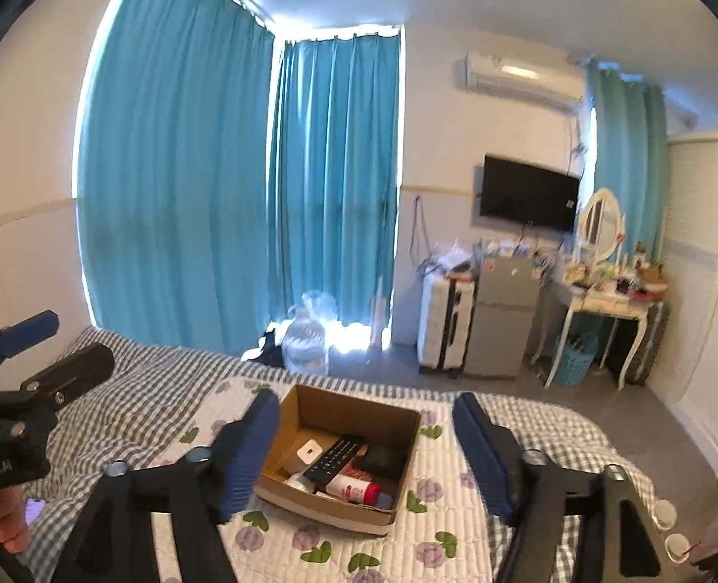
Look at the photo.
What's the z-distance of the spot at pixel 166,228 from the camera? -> 117.9cm
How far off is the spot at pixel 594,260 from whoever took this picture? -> 169.2cm
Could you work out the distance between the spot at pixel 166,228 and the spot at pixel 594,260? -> 260.0cm
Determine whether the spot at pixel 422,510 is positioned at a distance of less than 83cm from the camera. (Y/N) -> Y
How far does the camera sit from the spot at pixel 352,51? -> 180.6cm
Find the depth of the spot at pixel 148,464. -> 35.3cm
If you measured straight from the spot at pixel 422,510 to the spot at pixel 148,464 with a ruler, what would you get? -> 45.3cm
